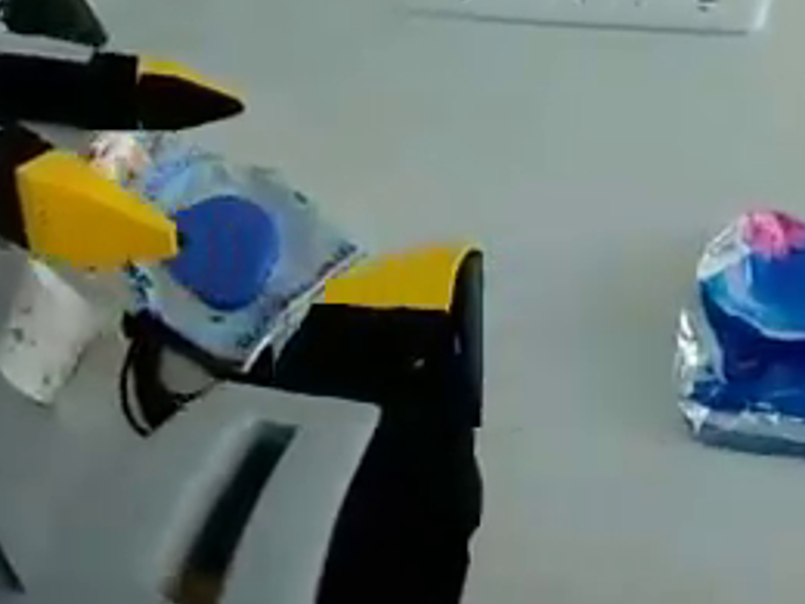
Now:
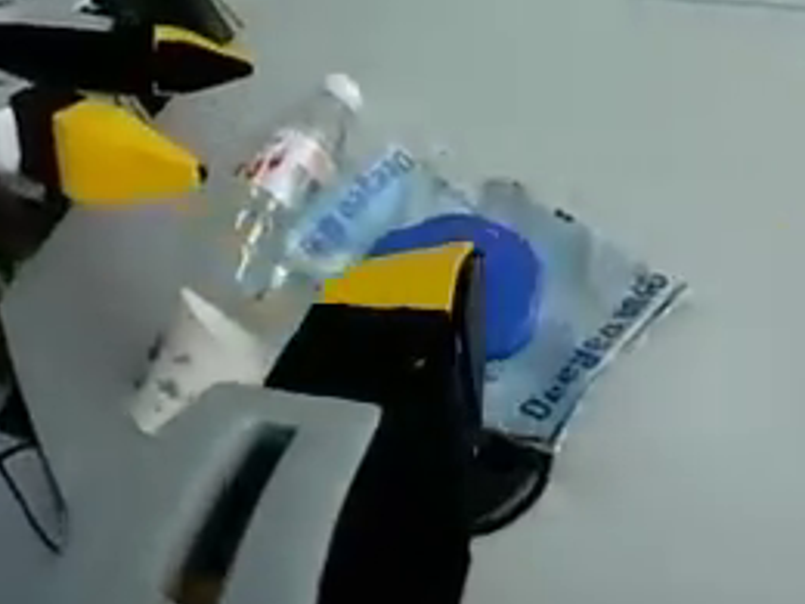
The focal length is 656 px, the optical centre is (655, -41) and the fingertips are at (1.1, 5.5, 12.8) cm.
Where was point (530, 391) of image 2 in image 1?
[246, 331]
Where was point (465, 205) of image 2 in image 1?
[234, 188]
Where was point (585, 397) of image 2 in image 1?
[274, 335]
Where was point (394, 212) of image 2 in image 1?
[182, 194]
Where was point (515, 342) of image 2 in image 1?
[248, 295]
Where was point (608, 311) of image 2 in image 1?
[314, 272]
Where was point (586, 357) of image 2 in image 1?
[283, 305]
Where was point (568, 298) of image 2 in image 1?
[292, 264]
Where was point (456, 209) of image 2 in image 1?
[225, 191]
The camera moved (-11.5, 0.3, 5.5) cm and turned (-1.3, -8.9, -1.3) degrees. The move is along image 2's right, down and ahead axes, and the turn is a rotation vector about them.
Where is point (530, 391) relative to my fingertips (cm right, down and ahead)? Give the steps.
Same point in image 1: (246, 331)
Lens distortion: too large to triangulate
Depth ≈ 21.2 cm
Right of the camera ≈ -4.9 cm
Down from the camera ≈ 16.9 cm
Offset = (right, down, depth) − fingertips = (-4.9, 16.9, 21.2) − (1.1, 5.5, 12.8) = (-6.0, 11.4, 8.4) cm
Would closing now pinch that exact spot? no
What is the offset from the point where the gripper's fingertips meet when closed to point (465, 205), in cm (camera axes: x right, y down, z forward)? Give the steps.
Same point in image 1: (234, 188)
Lens distortion: too large to triangulate
Depth ≈ 33.0 cm
Right of the camera ≈ -10.4 cm
Down from the camera ≈ 13.5 cm
Offset = (right, down, depth) − fingertips = (-10.4, 13.5, 33.0) − (1.1, 5.5, 12.8) = (-11.5, 8.0, 20.2) cm
Would closing now pinch that exact spot? no
